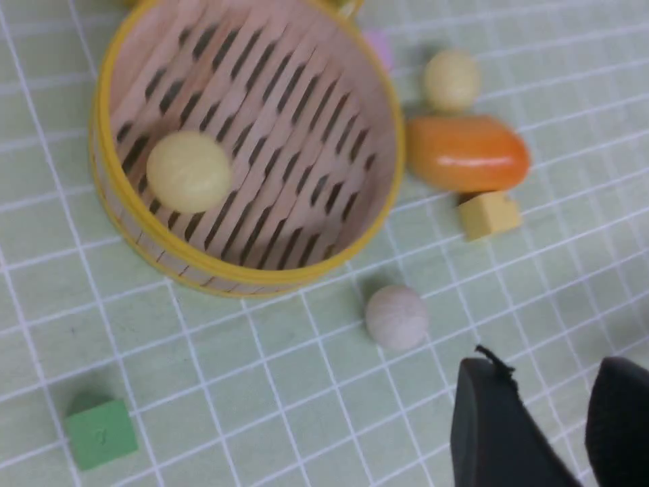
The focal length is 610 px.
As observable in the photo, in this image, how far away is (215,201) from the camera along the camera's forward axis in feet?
1.398

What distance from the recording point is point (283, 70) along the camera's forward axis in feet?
1.667

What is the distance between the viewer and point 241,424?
449mm

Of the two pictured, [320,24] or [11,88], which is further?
[320,24]

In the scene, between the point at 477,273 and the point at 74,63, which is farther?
the point at 477,273

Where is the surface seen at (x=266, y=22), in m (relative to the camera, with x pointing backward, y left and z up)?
(-0.498, 0.047, 0.179)

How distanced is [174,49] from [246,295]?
0.196 metres

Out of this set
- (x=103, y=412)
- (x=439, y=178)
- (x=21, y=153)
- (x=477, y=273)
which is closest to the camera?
(x=103, y=412)

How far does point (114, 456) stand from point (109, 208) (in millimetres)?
171

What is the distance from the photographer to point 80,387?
16.28 inches

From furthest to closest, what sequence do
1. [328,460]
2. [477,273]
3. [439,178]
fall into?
1. [477,273]
2. [439,178]
3. [328,460]

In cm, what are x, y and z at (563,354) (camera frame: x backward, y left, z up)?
(-59.2, -22.9, -10.7)

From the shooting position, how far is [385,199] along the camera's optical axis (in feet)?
1.524

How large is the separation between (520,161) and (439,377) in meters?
0.204

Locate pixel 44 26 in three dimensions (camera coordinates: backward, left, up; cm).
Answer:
(-46.2, 21.2, 16.5)

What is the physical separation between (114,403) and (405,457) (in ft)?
0.777

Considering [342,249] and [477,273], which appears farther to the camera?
[477,273]

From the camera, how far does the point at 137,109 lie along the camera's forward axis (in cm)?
44.4

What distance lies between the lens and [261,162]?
1.578 ft

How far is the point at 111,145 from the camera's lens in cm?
39.5

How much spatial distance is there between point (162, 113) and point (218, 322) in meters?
0.163

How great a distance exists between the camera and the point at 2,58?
44.4 cm

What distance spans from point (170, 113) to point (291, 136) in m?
0.097
